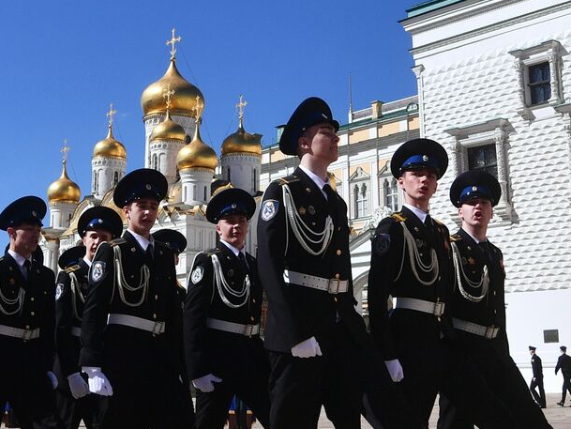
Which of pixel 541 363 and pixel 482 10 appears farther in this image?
pixel 482 10

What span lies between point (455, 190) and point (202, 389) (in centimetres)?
205

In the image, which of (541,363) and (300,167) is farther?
(541,363)

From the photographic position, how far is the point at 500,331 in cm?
502

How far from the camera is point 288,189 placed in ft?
13.3

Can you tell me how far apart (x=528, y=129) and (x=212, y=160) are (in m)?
24.8

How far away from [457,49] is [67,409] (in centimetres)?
2566

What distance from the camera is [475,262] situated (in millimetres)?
5081

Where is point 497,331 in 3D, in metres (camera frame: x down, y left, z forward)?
(0.67, -1.19, 5.00)

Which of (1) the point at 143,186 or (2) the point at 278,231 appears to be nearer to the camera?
(2) the point at 278,231

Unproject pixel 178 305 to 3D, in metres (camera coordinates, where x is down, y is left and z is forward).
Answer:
(0.52, 0.61, 4.87)

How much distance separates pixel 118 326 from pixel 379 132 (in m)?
46.3

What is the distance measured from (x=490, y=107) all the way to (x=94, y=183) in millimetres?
35067

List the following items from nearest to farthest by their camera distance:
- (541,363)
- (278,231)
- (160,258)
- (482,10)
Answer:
(278,231)
(160,258)
(541,363)
(482,10)

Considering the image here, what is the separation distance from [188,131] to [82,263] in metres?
48.3

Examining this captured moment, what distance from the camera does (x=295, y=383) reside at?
150 inches

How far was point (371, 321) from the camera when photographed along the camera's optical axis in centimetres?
450

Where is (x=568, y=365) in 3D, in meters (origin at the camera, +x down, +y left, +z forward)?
(3.92, -7.27, 22.84)

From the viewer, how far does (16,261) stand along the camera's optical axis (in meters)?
5.63

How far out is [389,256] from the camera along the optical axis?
4.54 metres

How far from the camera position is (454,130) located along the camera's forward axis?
29.8 m

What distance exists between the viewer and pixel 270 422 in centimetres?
393

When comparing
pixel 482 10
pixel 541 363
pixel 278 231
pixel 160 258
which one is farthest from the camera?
pixel 482 10
